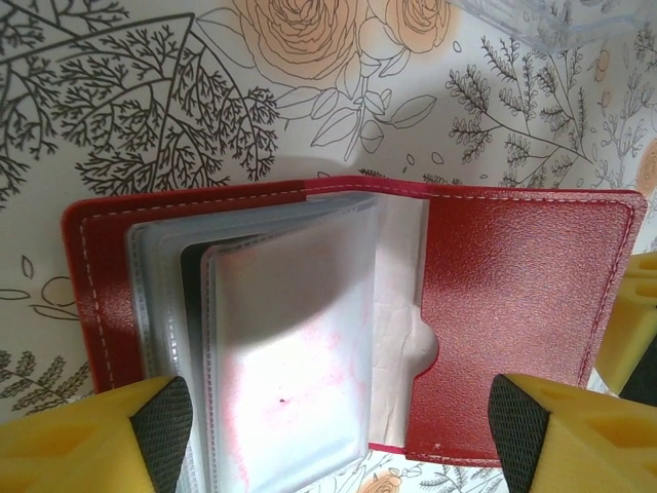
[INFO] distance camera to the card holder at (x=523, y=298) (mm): 121
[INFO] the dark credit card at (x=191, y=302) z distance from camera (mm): 91
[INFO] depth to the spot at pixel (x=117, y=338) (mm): 92
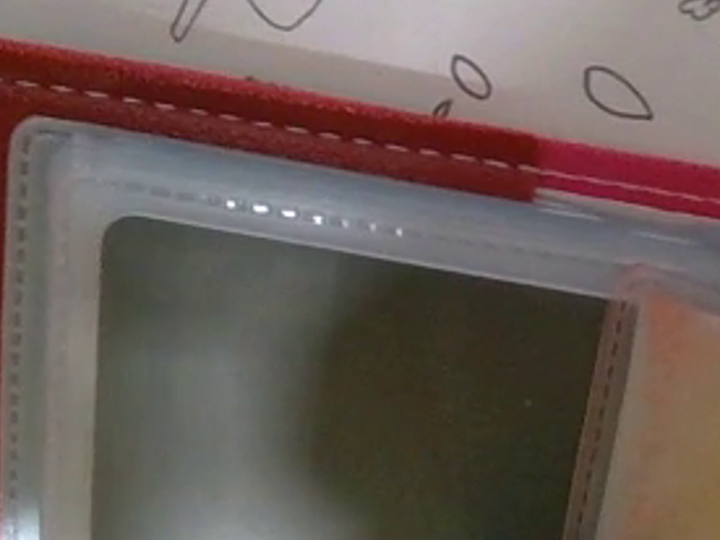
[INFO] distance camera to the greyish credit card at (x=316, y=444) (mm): 93
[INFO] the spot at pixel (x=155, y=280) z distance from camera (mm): 92
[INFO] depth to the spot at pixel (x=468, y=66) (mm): 91
